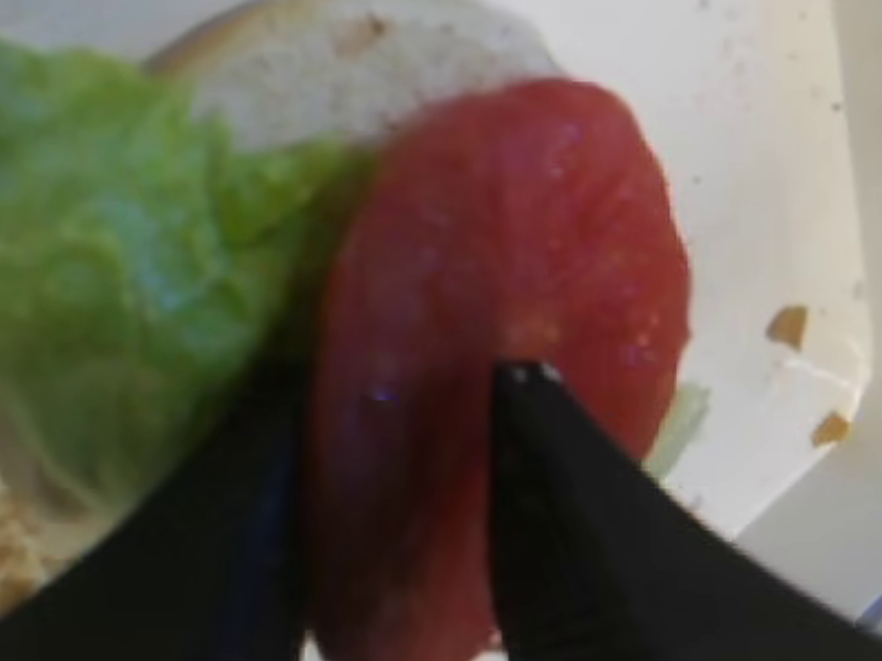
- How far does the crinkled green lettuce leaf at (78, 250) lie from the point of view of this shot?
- 10.0 centimetres
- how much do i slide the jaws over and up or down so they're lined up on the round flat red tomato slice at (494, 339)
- right by 1.0 centimetres, up by 1.1 centimetres
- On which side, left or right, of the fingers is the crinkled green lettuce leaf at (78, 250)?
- left
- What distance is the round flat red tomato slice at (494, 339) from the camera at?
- 12.1 centimetres
